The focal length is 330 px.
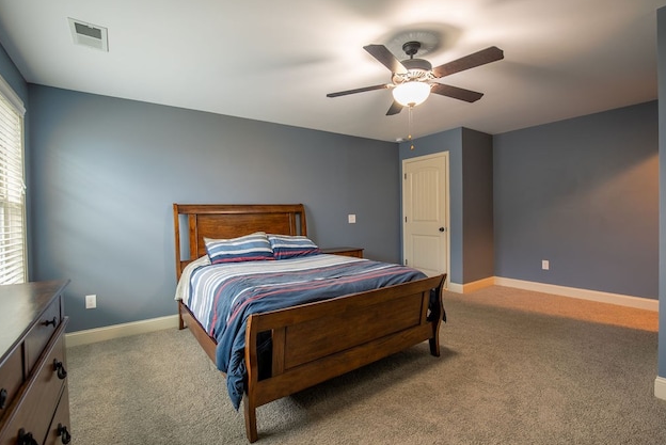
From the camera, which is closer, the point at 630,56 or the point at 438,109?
the point at 630,56

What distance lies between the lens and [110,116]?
10.2ft

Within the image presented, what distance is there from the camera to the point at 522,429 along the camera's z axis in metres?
1.71

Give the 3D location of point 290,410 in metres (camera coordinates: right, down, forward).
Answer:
(-0.25, 1.12, 1.93)

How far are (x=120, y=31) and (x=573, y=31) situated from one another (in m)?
2.89

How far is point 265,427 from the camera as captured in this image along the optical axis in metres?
1.79

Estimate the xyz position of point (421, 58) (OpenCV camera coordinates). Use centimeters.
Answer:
(66, -124, 244)

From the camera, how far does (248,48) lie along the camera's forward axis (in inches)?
89.2

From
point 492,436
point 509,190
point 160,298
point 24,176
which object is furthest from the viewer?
point 509,190

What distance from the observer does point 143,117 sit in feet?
10.7

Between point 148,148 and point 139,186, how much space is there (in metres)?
0.39

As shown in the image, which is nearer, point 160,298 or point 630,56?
point 630,56

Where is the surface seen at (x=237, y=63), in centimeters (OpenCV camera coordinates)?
(-73, -121, 248)

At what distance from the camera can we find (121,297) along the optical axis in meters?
3.15

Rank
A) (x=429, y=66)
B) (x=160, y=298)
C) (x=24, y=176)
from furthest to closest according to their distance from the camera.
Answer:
1. (x=160, y=298)
2. (x=24, y=176)
3. (x=429, y=66)

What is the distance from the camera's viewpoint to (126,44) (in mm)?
2182

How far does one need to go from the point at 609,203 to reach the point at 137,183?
5.27 meters

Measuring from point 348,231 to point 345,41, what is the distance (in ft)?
9.51

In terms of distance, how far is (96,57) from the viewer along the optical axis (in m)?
2.35

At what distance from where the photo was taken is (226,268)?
2835 mm

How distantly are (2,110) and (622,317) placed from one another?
224 inches

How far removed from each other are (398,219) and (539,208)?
1.97 metres

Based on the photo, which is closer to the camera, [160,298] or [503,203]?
[160,298]
